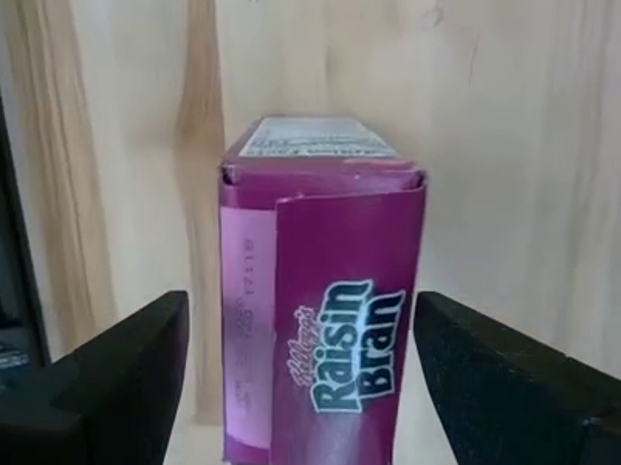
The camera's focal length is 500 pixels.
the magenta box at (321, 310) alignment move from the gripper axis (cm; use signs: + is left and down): -0.1, -0.6
